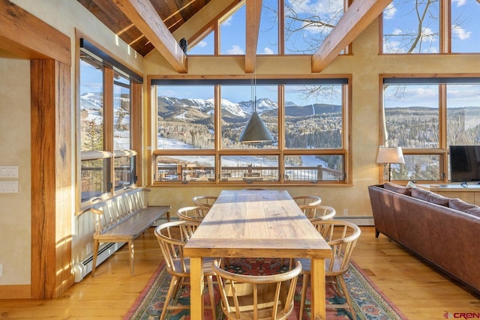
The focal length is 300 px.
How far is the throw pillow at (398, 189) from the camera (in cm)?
408.6
